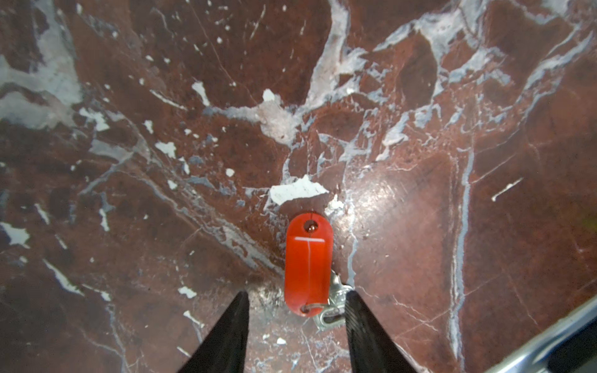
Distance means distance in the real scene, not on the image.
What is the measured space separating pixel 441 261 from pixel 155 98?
0.515 feet

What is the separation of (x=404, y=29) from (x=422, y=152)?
51mm

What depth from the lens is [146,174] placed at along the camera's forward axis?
3.81 inches

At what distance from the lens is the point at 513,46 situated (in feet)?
0.308

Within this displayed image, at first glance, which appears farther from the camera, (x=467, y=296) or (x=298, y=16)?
(x=467, y=296)

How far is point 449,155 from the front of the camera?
0.101 m

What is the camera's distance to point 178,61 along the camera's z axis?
8.9 centimetres

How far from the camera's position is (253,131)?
0.313 ft

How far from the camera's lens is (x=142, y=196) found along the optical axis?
9.8cm

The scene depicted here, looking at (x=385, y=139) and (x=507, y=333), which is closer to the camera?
(x=385, y=139)

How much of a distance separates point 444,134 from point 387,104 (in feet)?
0.103

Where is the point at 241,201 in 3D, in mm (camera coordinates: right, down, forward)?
(-27, 7, 101)

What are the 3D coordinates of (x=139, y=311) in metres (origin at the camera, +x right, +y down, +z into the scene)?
(-0.082, 0.061, 0.108)

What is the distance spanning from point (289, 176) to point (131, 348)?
12.0 centimetres

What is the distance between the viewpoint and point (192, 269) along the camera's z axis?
10.5 cm

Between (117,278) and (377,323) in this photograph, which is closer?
(377,323)

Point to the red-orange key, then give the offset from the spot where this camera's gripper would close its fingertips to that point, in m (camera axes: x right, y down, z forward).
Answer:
[307,261], offset (0.005, -0.017, 0.005)

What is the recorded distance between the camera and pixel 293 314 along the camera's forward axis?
11.2cm
